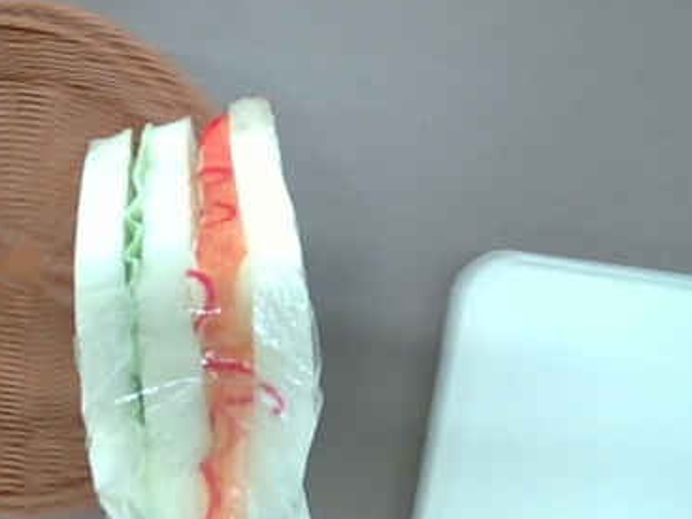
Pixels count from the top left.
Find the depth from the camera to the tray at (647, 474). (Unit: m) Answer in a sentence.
The tray at (647, 474) has a depth from the camera of 0.496 m.
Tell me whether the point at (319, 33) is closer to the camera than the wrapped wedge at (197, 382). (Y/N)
N
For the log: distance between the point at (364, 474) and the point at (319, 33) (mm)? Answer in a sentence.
The direct distance between the point at (364, 474) and the point at (319, 33) works out to 280 mm.
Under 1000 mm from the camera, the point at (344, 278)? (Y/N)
Y
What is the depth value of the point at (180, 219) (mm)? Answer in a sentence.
The camera is separated from the point at (180, 219) by 149 mm.
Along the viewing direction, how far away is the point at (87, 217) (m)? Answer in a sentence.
The camera sees the point at (87, 217) at a depth of 0.154 m.
